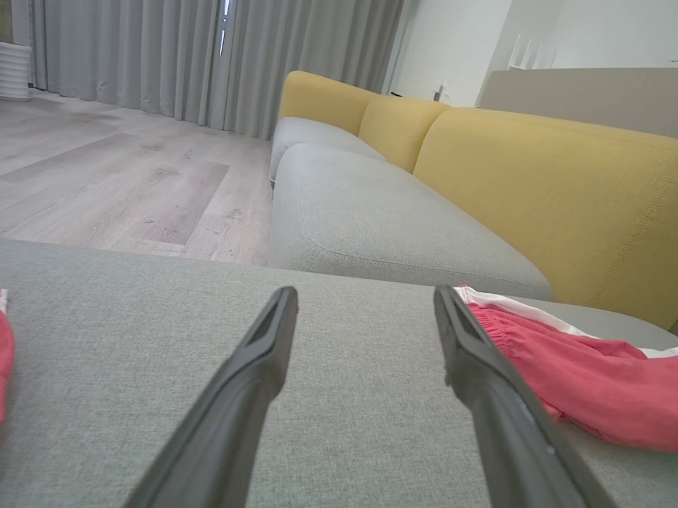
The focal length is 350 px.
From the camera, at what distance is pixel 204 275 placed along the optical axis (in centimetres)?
34.0

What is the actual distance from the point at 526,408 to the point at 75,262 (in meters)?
0.370

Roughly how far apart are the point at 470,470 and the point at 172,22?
3684 mm

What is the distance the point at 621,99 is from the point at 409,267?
96.5 cm

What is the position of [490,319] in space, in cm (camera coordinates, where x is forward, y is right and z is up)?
(26.2, 11.9, -5.1)

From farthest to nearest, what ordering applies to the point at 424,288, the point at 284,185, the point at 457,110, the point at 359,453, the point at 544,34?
the point at 544,34, the point at 457,110, the point at 284,185, the point at 424,288, the point at 359,453

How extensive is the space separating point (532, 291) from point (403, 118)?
137.6 cm

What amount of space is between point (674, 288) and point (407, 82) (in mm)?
2508

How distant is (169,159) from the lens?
1.998 meters

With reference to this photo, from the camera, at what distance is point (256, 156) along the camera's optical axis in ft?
8.517

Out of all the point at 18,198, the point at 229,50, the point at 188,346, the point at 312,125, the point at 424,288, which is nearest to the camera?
the point at 188,346

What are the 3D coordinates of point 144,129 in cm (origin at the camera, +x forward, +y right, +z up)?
(251.6, -135.5, 87.0)

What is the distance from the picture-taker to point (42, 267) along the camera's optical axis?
0.977 feet

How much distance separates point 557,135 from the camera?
2.781ft

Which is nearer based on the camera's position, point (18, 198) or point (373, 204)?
point (373, 204)

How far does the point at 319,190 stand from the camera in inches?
32.38

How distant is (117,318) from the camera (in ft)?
0.816

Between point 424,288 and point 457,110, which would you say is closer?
point 424,288

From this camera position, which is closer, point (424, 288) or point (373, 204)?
point (424, 288)

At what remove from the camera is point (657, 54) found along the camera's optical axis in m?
1.124

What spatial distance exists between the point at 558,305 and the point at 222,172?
187.5cm

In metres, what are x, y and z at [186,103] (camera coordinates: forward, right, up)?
(3.175, -1.345, 1.331)

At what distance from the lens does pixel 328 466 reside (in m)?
0.177
